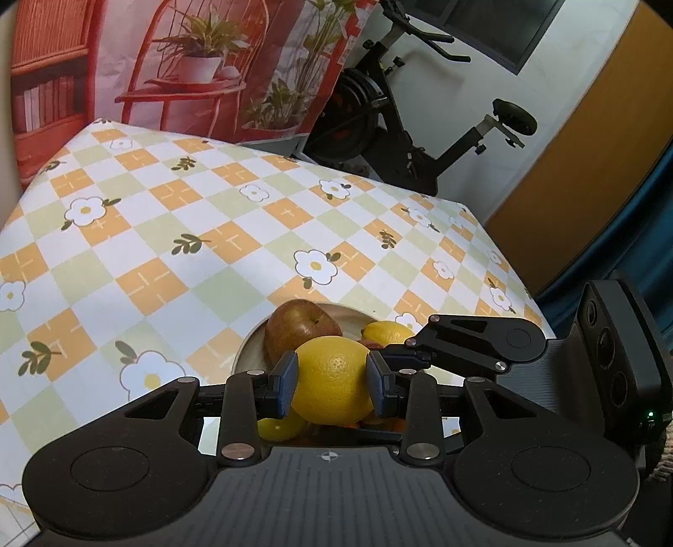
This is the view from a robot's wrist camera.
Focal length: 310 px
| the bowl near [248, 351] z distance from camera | 9.6 inches |
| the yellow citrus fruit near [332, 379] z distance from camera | 5.9 inches |
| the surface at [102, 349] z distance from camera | 8.1 inches |
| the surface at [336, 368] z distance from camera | 6.0 inches |
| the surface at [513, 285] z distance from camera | 22.3 inches |
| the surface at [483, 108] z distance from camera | 46.7 inches |
